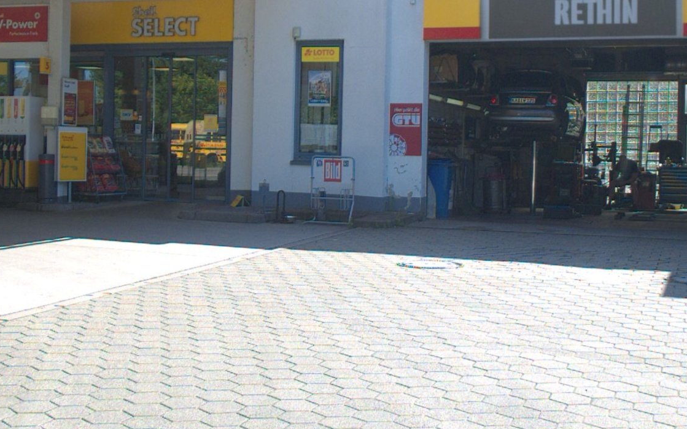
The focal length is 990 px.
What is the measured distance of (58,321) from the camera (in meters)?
7.25

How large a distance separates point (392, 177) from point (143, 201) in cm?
469

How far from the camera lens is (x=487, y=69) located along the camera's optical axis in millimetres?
21358

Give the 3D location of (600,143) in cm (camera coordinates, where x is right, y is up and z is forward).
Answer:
(661, 175, 2551)

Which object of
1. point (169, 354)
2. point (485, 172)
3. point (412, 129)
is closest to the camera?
point (169, 354)

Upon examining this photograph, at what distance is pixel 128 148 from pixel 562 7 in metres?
9.05

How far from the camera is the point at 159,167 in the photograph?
22.6m

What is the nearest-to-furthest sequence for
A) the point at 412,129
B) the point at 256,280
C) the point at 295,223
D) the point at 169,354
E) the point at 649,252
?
the point at 169,354, the point at 256,280, the point at 649,252, the point at 295,223, the point at 412,129

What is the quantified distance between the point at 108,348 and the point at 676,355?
146 inches

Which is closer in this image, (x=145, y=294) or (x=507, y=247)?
(x=145, y=294)

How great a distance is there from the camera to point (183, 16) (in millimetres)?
19245

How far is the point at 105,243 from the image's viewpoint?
12175mm

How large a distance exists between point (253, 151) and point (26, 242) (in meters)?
7.08

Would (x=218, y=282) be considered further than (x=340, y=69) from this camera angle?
No

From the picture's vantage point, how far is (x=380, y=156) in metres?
17.8

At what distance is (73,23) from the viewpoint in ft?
65.9

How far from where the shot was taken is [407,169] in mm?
17957

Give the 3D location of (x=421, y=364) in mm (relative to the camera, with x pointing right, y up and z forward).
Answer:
(487, -891, 6232)

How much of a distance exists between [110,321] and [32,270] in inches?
114

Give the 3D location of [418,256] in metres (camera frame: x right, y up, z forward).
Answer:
(0.84, -0.45, 11.13)

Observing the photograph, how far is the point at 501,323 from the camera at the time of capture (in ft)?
24.6

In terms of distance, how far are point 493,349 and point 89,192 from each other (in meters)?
14.6

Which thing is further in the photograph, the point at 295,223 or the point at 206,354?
the point at 295,223
